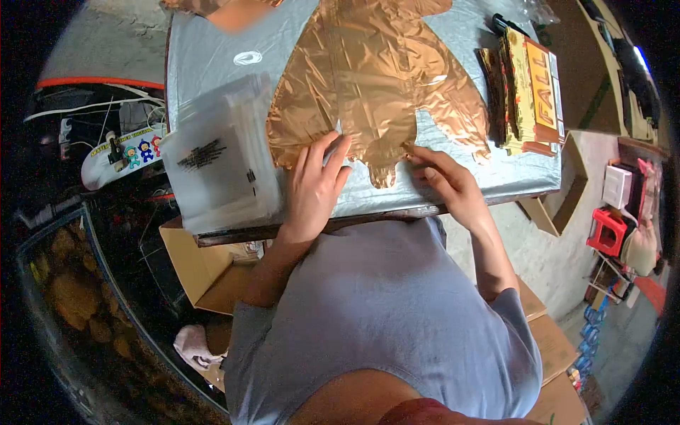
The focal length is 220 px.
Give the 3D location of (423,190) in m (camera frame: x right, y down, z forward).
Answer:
(0.135, -0.034, 0.360)

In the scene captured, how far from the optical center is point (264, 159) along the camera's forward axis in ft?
1.11

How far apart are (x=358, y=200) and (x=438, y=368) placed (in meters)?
0.28

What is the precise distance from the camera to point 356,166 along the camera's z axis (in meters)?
0.35

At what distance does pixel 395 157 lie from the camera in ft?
1.13

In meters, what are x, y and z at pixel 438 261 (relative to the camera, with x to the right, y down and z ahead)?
(0.113, 0.063, 0.244)

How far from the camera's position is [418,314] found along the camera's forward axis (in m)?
0.19

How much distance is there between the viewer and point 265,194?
1.152 feet

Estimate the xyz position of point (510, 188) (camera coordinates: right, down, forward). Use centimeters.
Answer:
(32.8, -4.3, 33.9)

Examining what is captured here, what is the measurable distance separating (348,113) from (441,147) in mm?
167

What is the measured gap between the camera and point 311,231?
31.0cm

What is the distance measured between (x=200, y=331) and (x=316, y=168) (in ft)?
2.74

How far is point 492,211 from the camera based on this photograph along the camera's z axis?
104.2 centimetres

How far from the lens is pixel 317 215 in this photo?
29.8 cm

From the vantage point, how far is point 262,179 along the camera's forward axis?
1.120ft

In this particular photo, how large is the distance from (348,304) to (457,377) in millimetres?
140
